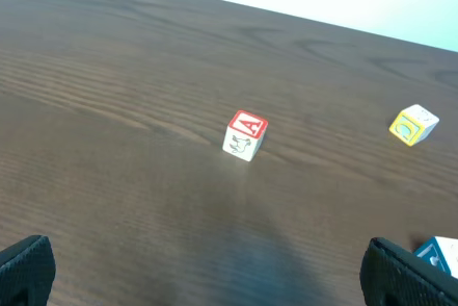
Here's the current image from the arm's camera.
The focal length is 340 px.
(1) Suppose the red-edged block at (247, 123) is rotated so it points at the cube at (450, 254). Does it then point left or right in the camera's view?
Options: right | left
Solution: right
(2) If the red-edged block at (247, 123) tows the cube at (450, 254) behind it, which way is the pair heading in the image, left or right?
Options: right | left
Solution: left
